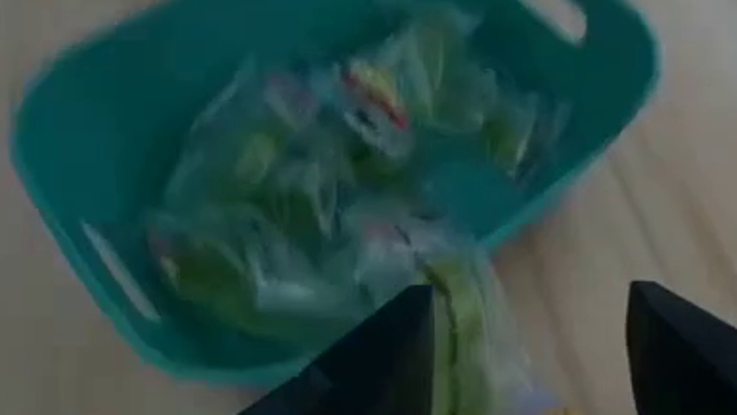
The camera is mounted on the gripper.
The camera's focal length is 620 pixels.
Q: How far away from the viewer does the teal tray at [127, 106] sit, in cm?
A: 18.1 cm
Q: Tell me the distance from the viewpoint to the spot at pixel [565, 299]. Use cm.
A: 19.3 cm
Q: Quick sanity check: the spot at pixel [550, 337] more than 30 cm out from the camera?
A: No
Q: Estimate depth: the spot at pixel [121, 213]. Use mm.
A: 182 mm
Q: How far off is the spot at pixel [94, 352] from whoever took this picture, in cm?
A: 19.5 cm
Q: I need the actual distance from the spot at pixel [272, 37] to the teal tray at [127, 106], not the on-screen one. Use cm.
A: 4.7 cm
